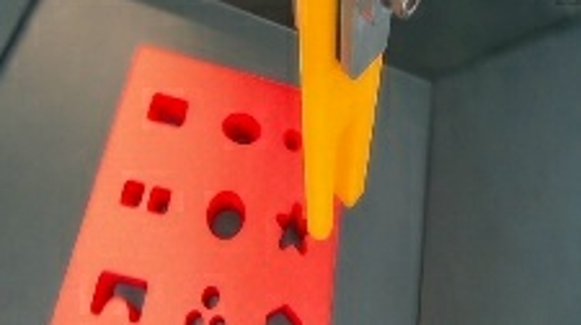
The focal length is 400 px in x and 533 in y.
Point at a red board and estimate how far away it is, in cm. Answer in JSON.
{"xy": [194, 264], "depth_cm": 36.0}
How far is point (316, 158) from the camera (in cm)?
18.8
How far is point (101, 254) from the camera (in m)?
0.348
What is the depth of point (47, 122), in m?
0.425
